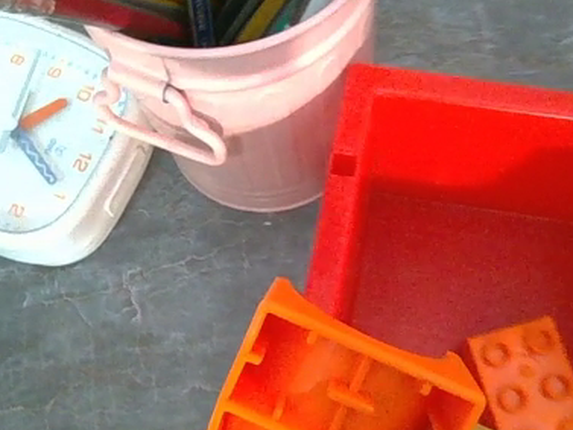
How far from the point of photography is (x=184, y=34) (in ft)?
0.651

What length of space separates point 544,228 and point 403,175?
0.065m

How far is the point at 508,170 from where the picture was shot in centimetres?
20.6

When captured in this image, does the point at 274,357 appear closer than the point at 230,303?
Yes

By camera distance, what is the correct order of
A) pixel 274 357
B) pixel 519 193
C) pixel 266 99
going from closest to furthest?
pixel 274 357, pixel 266 99, pixel 519 193

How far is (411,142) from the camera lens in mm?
200

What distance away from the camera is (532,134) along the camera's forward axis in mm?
182

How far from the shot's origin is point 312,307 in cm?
8.4

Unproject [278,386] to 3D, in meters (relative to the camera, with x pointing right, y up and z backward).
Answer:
(-0.001, -0.024, -0.084)

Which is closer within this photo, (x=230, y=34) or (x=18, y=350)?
(x=230, y=34)

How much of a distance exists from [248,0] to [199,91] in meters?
0.039

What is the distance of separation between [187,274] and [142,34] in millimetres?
112

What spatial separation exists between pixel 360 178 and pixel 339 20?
0.046m

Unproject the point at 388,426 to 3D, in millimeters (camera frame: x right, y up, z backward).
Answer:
(14, -30, -82)

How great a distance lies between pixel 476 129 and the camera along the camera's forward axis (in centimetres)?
18.6

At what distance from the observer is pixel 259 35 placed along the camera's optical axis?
0.197 m

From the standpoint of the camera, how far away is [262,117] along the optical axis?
0.600 ft

